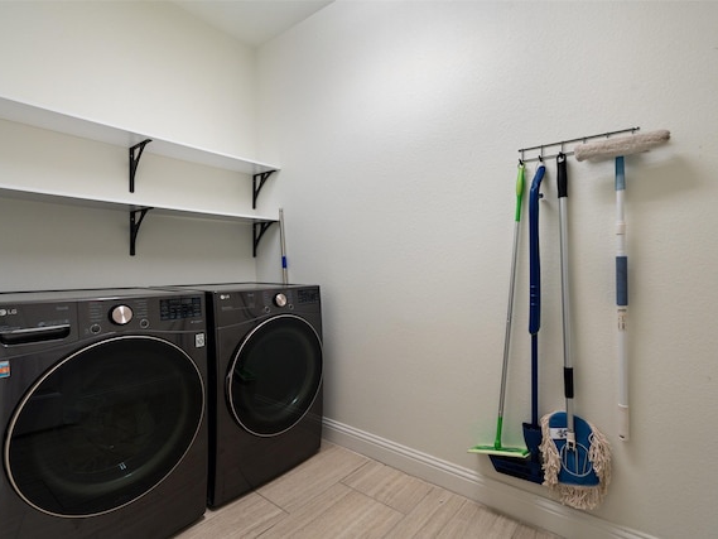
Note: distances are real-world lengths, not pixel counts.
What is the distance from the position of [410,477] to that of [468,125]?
1.61 m

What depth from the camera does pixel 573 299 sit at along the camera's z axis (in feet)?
4.00

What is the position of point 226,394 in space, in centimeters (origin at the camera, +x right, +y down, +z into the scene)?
(-54, 51, 141)

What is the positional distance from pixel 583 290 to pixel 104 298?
1.60 metres

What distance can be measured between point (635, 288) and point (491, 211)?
0.55m

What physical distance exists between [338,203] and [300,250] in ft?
1.29

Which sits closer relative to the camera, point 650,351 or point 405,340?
point 650,351

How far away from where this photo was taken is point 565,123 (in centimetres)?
123

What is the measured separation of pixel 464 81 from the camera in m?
1.46

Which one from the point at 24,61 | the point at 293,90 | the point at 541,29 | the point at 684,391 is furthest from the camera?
the point at 293,90

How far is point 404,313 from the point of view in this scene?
1.66 meters

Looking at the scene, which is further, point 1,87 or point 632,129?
point 1,87

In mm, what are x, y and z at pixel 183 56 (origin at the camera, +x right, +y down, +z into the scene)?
(-1027, -1252, 2046)

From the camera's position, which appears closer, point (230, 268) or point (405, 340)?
point (405, 340)

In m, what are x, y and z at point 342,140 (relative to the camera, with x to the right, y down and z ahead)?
(-0.09, -0.70, 1.89)

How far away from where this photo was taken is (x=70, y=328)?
3.38 feet

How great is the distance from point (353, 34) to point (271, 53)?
72cm

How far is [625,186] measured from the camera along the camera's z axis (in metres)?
1.12

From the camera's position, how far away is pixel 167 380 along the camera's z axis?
4.12 feet

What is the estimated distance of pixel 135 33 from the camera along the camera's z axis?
1849 millimetres

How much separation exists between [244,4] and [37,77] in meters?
1.10

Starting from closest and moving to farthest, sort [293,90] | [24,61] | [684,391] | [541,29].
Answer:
[684,391]
[541,29]
[24,61]
[293,90]

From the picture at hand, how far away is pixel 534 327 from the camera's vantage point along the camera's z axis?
124 centimetres
